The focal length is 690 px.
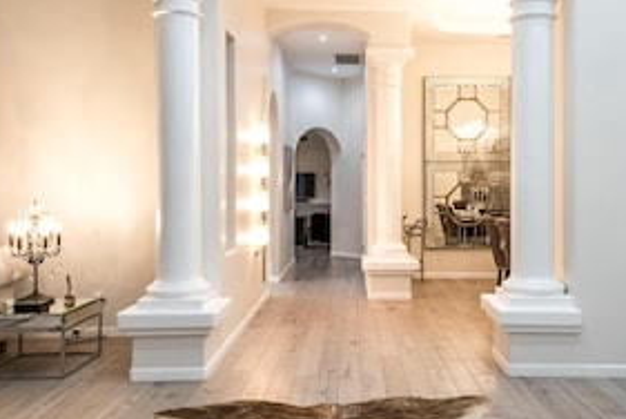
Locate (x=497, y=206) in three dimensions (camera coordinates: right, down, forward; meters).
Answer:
(2.54, -0.05, 9.26)

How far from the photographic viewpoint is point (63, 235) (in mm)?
5684

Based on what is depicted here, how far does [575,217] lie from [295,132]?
865 centimetres

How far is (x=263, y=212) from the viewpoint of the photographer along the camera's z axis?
732 centimetres

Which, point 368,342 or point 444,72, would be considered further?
point 444,72

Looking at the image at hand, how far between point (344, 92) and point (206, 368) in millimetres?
9520

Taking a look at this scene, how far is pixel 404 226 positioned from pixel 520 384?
5.29 meters

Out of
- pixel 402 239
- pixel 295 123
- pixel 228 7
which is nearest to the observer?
pixel 228 7

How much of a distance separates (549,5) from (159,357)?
132 inches

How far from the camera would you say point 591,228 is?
4.26 metres

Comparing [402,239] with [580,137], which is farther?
[402,239]

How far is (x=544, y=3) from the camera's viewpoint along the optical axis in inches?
172

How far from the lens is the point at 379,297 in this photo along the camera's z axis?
766 centimetres

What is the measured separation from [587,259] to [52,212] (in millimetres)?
4047

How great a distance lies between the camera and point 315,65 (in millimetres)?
11837

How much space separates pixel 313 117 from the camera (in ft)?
43.1

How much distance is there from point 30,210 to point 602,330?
393 centimetres

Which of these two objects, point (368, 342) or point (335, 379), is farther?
point (368, 342)

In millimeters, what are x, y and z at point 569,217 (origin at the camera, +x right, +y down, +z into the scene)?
(1663, 47, 4360)

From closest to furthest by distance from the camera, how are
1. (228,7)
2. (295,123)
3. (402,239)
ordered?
(228,7) → (402,239) → (295,123)

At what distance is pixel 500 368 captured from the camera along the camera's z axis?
450cm

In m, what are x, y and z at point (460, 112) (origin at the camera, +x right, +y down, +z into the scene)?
(2.04, -1.34, 9.36)

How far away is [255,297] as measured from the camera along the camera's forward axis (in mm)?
6684
